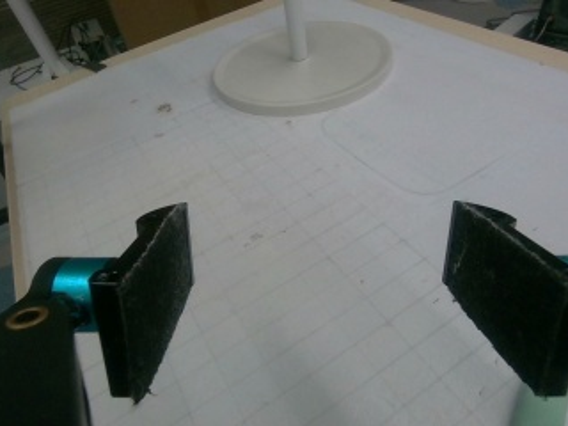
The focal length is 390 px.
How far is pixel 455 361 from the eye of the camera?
202 mm

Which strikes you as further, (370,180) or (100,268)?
(370,180)

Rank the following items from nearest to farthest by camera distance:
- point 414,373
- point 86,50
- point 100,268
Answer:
point 100,268 < point 414,373 < point 86,50

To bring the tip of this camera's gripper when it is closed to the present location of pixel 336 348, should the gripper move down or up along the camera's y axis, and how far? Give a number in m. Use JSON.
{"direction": "down", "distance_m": 0.070}

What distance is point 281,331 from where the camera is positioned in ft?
0.749

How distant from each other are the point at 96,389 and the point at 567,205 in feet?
1.051

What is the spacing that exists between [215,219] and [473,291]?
23.1 centimetres

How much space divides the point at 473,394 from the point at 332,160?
201 mm

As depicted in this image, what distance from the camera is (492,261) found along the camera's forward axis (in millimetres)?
84

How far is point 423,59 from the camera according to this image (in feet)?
1.397

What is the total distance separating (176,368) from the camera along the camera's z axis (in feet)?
0.727

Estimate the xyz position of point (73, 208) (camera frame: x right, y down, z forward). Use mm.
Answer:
(-187, -4, 338)

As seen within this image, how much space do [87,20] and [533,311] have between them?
233.6cm

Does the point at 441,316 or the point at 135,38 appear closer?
the point at 441,316

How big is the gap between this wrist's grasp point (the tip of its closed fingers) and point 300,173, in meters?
0.215

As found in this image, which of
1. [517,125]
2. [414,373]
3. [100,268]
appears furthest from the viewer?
[517,125]

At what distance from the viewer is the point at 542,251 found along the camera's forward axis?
74mm

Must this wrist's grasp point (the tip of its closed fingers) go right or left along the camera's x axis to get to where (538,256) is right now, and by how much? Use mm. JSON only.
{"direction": "right", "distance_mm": 40}

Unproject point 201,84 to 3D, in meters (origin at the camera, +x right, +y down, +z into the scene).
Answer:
(-0.100, -0.156, 0.465)

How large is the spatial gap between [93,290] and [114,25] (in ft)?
7.610

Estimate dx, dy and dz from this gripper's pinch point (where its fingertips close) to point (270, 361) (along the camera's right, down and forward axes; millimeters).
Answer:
(-15, 77, 104)

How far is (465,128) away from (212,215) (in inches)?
8.97

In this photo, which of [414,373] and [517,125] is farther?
[517,125]

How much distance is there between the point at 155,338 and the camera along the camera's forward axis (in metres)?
0.078

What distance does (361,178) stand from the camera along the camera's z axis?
309mm

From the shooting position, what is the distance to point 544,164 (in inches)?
11.41

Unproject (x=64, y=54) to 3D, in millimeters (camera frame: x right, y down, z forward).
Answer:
(-1093, -793, 1892)
